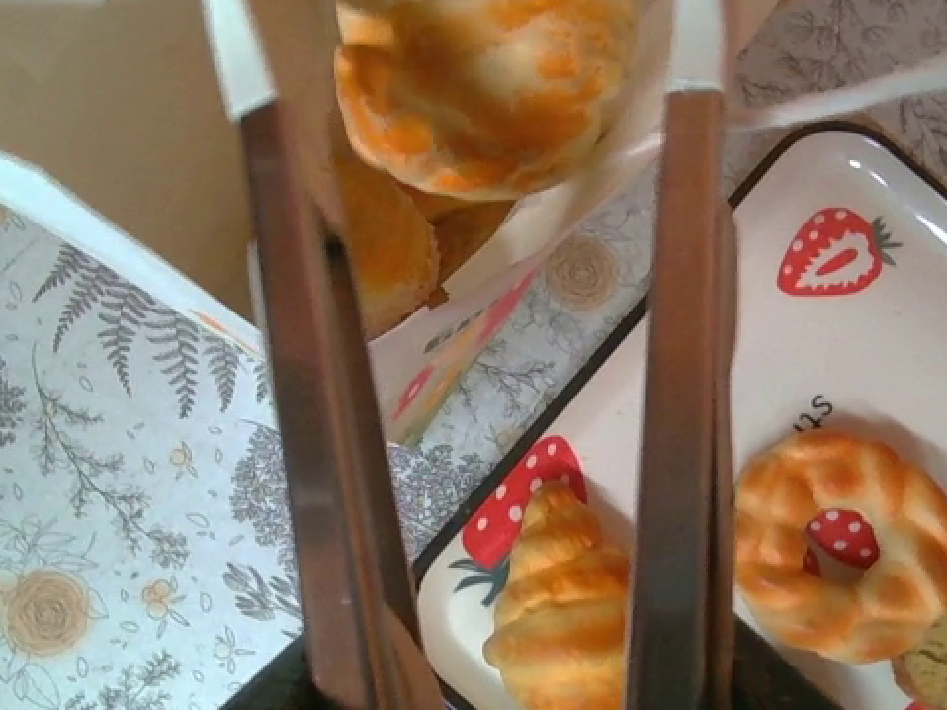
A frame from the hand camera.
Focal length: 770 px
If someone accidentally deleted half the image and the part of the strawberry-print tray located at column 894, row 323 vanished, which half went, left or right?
right
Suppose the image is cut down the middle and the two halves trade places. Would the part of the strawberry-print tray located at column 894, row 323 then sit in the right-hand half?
no
